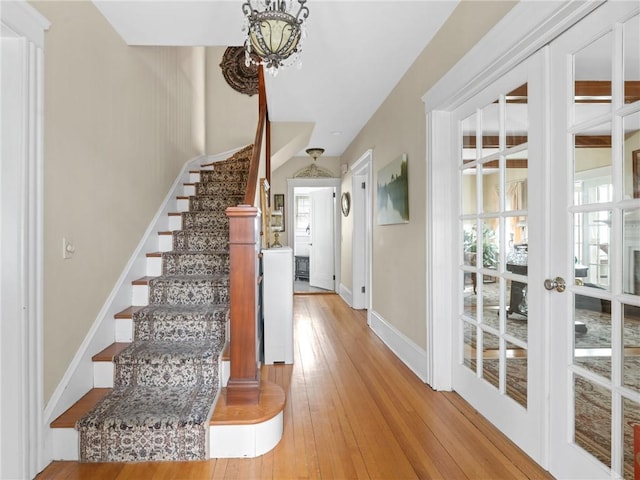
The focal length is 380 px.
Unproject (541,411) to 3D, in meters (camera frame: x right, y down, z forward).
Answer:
(1.06, 0.82, 1.80)

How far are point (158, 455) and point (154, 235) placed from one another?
6.61 feet

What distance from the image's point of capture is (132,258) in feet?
9.70

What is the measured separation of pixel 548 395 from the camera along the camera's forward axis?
177 cm

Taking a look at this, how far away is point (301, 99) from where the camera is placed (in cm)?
401

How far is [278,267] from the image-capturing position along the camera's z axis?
130 inches

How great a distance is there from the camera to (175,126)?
411 centimetres

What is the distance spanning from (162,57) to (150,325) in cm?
257

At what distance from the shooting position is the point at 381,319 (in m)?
4.20

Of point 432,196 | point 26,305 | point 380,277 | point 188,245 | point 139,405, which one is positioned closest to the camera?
point 26,305

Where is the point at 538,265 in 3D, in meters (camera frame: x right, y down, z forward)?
(1.06, 0.12, 1.84)

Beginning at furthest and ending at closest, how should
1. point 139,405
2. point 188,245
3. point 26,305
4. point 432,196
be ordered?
point 188,245
point 432,196
point 139,405
point 26,305

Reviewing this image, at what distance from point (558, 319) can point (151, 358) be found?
218cm

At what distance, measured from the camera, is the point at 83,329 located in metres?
2.23

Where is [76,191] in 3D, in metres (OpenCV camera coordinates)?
(-1.39, -0.28, 2.16)

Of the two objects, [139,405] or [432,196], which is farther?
[432,196]

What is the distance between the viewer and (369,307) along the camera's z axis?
188 inches

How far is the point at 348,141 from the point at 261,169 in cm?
264

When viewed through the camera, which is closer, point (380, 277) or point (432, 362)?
point (432, 362)

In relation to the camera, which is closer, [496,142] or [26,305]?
[26,305]

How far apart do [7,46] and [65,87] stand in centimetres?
35

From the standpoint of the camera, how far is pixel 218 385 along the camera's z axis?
2.29 metres

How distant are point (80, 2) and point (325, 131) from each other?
3439mm
